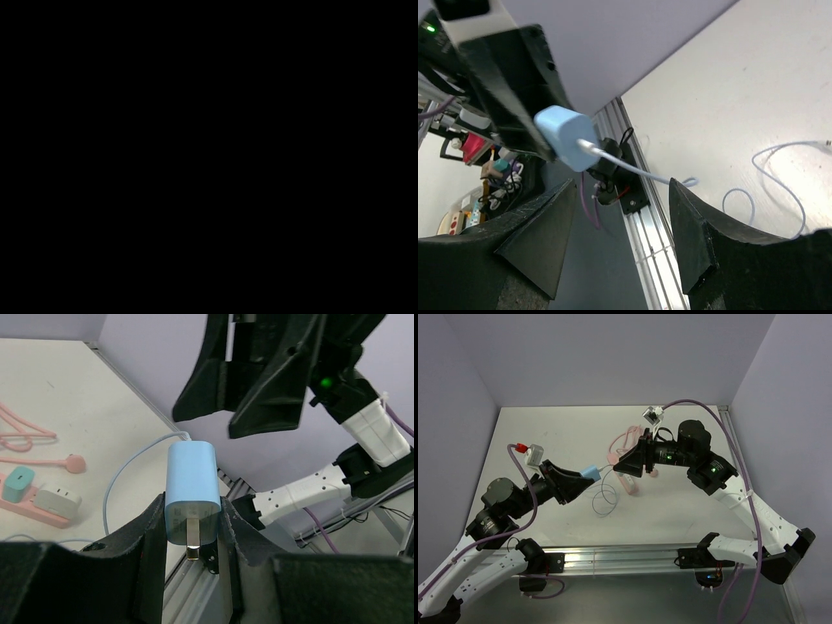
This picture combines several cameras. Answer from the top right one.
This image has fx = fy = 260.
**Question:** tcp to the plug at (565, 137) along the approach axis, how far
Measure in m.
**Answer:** Looks like 0.041 m.

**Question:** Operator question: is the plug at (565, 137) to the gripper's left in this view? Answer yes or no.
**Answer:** yes

